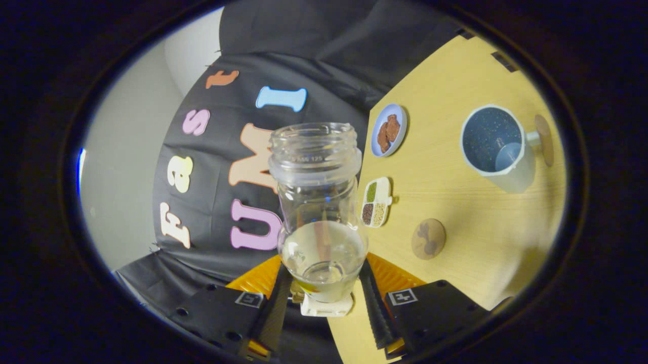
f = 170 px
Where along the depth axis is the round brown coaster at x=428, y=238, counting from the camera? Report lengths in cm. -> 27.1cm
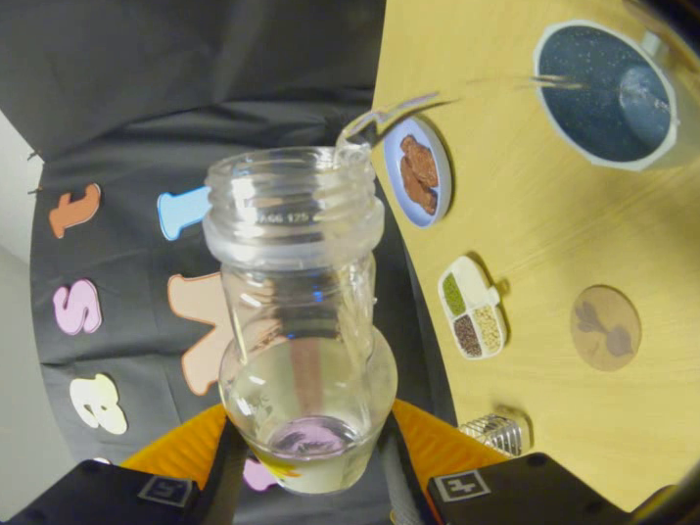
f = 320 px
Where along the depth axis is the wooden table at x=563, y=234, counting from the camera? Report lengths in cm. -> 27.7cm
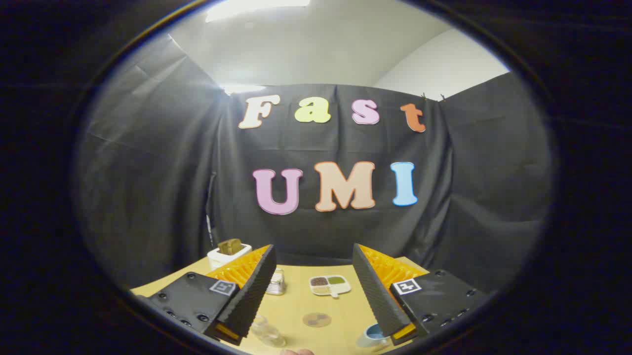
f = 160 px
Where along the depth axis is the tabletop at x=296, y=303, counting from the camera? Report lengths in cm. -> 42.0cm
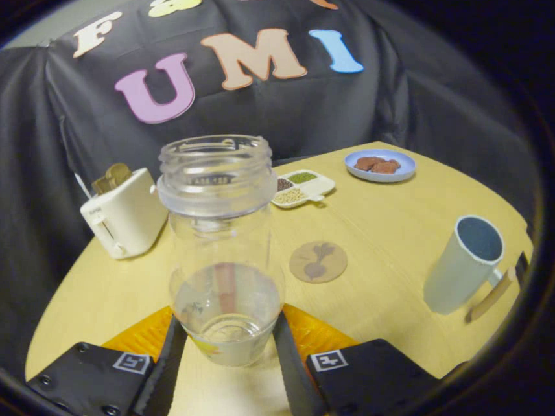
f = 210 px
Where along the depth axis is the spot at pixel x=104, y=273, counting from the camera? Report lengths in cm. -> 34.1cm
